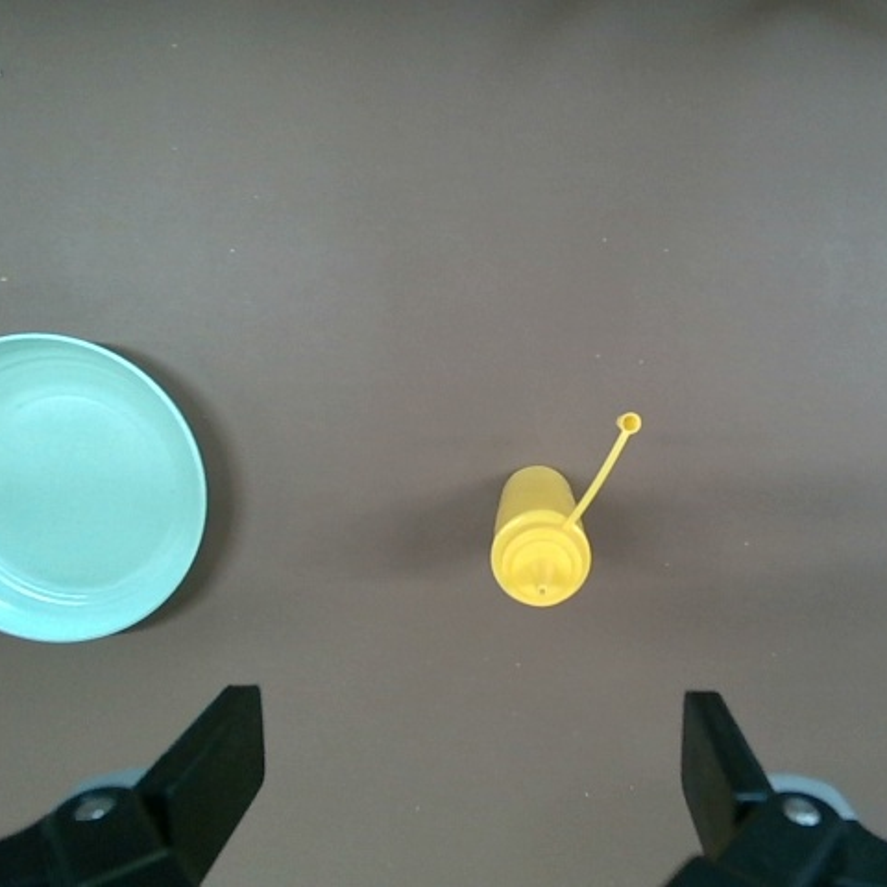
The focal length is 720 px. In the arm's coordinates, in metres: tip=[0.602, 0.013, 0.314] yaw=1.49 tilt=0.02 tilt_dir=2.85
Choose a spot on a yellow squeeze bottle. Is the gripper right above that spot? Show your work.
Yellow squeeze bottle: at (542, 555)
Going straight down, the gripper lands at: (500, 532)
Error right in the image ≈ 0.021 m
Error up in the image ≈ -0.006 m
Image right, in the arm's axes = (cos(yaw), sin(yaw)) = (cos(1.49), sin(1.49)) = (0.081, 0.997)
Image up, in the arm's axes = (-sin(yaw), cos(yaw)) = (-0.997, 0.081)
Move = error right * image right + error up * image up = 0.021 * (0.081, 0.997) + (-0.006) * (-0.997, 0.081) = (0.008, 0.020) m
Target = tip + move = (0.602, 0.013) + (0.008, 0.020) = (0.610, 0.033) m
Length of the move = sqrt(0.008^2 + 0.020^2) = 0.022 m
Lined up (within 0.02 m)? 0.022 >= 0.02, so no
